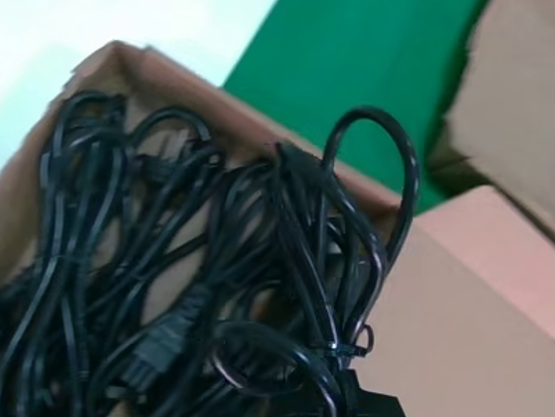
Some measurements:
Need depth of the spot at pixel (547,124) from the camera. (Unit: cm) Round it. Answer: Looks like 44 cm.
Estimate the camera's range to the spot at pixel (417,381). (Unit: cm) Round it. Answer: The depth is 33 cm.
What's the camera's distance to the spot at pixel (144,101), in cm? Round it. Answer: It's 34 cm away.
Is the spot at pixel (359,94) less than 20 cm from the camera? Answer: no
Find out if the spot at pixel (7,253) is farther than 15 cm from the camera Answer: yes
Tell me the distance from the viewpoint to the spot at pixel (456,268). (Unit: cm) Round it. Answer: 35 cm.
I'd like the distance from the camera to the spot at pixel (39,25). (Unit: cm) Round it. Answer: Estimated at 34 cm.
